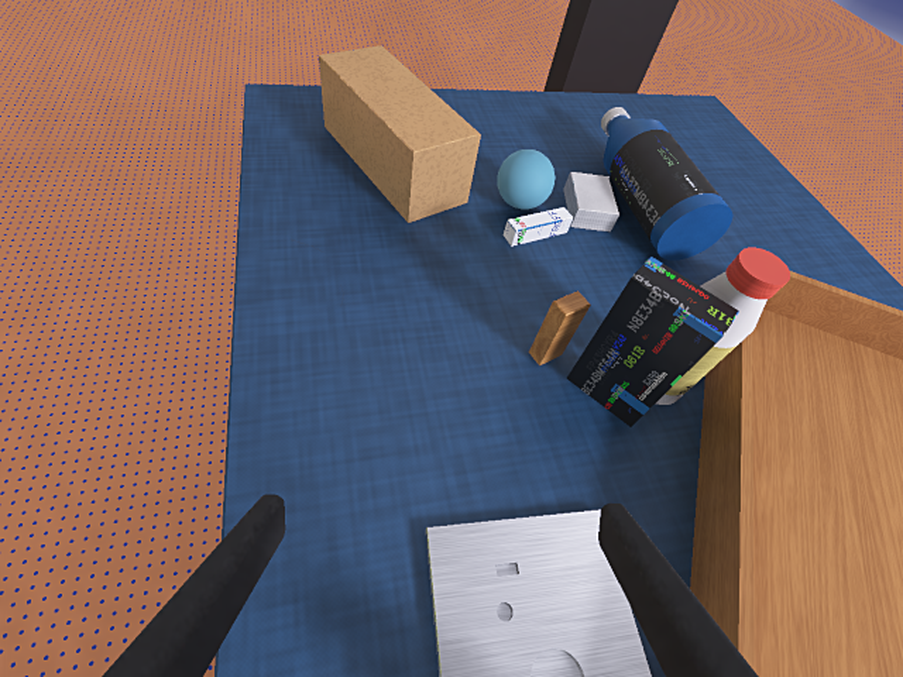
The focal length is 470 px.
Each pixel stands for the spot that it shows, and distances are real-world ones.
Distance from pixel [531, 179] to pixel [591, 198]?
74 millimetres
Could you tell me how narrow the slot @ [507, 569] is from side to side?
6 millimetres
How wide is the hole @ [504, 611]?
9 millimetres
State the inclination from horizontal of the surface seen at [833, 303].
90 degrees
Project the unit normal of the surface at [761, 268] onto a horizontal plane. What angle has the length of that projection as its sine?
0 degrees
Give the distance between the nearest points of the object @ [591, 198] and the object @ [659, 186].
7 millimetres
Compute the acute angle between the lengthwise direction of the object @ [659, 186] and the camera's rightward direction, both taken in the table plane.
78 degrees
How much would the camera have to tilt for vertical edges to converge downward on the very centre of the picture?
37 degrees
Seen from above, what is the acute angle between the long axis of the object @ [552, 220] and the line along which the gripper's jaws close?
27 degrees
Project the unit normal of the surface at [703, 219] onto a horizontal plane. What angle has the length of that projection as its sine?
90 degrees
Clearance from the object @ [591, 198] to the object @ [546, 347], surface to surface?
152 millimetres
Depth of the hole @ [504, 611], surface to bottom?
5 millimetres
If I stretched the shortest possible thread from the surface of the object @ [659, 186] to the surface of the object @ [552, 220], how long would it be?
68 millimetres
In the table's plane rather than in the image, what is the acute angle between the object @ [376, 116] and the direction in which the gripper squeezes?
54 degrees
